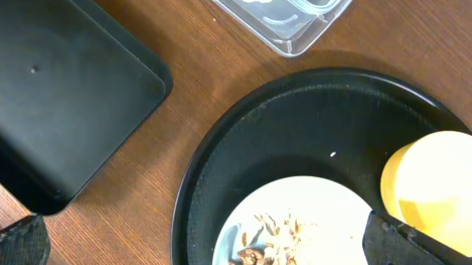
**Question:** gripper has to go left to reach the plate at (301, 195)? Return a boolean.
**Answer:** False

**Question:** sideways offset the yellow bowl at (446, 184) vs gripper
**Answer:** Right: 25.9 centimeters

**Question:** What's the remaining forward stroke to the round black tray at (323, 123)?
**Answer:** 25.3 centimeters

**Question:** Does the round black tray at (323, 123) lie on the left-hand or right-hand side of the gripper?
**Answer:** Right

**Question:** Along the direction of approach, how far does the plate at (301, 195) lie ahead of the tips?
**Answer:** 20.1 centimeters

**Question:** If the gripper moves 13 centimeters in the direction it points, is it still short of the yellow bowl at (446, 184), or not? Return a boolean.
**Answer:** True

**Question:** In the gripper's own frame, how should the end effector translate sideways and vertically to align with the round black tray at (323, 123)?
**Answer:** Right: 12.8 centimeters, then down: 9.7 centimeters

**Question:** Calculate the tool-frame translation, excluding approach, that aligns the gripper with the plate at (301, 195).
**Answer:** Right: 9.8 centimeters, then down: 15.6 centimeters

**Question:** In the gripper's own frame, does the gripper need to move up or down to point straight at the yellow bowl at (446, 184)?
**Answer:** Down

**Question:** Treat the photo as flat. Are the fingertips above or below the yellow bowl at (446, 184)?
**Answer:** Below

